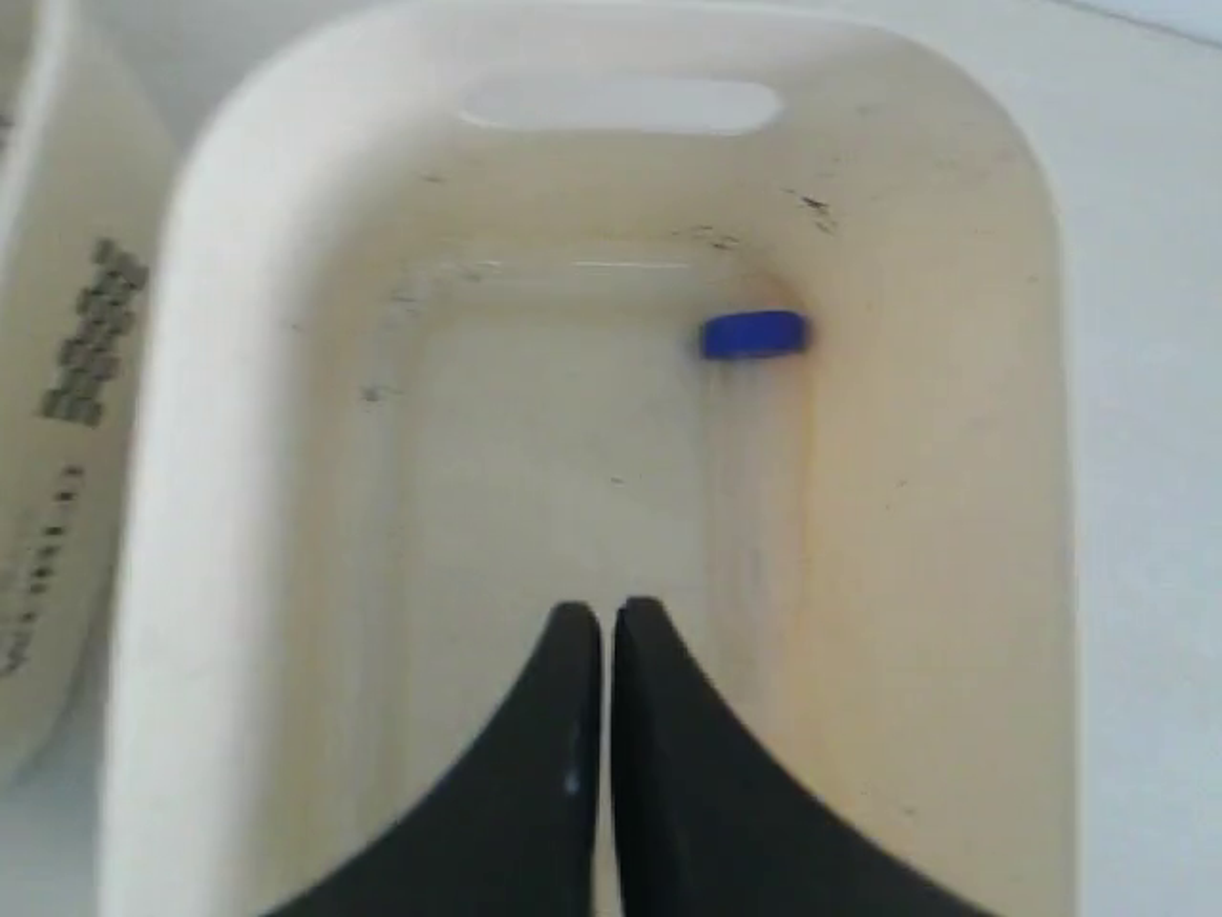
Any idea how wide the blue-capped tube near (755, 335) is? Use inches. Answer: Roughly 1.3 inches.
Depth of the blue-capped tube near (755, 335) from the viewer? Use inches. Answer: Roughly 12.1 inches.
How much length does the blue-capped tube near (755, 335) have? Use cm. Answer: Roughly 13.8 centimeters.
